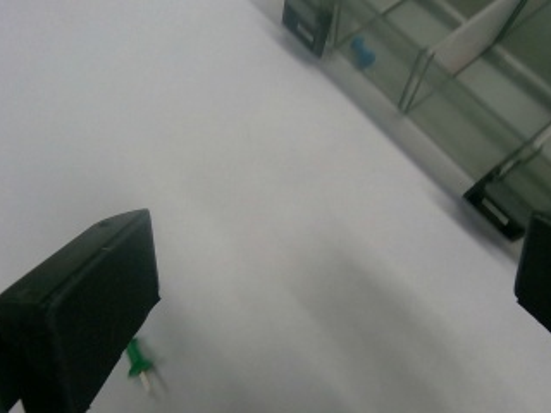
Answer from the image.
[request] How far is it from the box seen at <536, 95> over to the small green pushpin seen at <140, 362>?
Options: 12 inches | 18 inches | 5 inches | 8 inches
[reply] 8 inches
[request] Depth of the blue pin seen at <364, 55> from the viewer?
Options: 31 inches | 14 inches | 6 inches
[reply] 6 inches
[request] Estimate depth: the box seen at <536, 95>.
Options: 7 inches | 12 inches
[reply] 7 inches
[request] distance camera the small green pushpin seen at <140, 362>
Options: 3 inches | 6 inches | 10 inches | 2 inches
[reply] 6 inches
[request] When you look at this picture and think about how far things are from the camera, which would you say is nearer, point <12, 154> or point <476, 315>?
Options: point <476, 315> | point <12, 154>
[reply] point <476, 315>
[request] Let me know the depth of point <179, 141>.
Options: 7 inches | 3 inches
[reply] 7 inches
